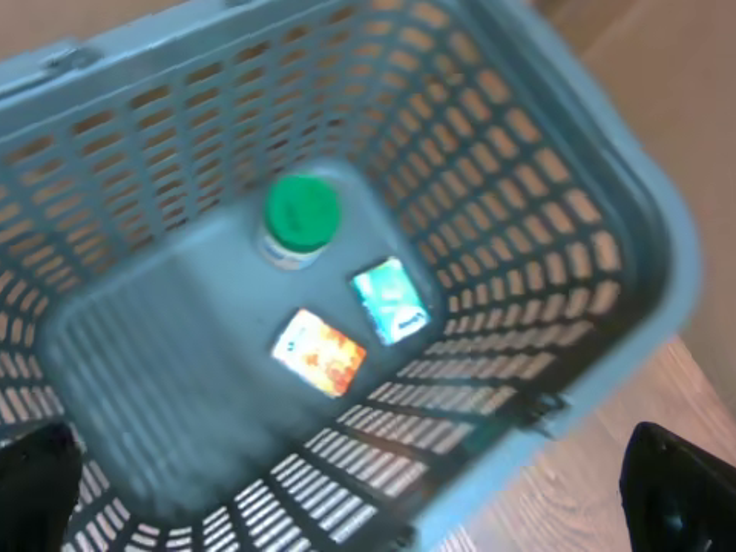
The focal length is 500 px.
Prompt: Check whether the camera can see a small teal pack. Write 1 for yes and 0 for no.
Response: 1

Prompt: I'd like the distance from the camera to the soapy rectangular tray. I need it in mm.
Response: Not found

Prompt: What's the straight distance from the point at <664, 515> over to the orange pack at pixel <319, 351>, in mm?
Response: 386 mm

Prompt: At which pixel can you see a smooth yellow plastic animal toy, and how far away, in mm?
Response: Not in the image

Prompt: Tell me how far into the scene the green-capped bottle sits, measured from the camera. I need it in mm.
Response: 425 mm

